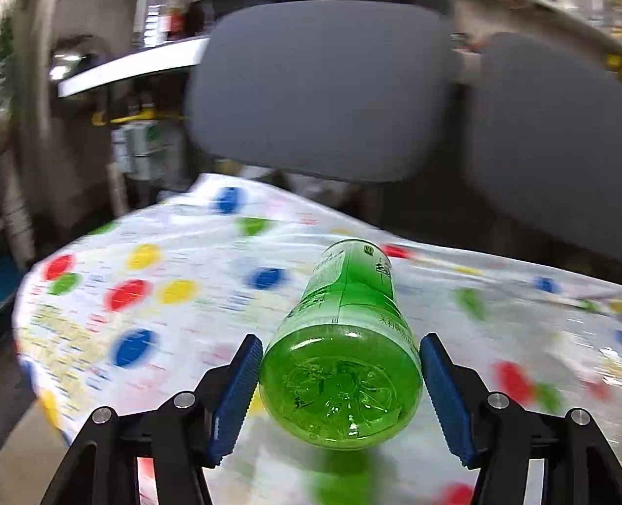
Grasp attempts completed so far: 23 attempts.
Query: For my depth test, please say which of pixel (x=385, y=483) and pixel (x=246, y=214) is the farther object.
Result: pixel (x=246, y=214)
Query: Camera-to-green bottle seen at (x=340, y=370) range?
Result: 10.3 cm
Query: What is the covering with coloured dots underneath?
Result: It is underneath the green bottle.
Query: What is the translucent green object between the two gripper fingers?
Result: A plastic bottle
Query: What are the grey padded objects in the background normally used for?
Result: They are normally used for sitting on and supporting a person's back.
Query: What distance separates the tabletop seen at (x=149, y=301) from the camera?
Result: 26.1 cm
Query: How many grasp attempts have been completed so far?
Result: A total of 23 grasp attempts have been completed so far.
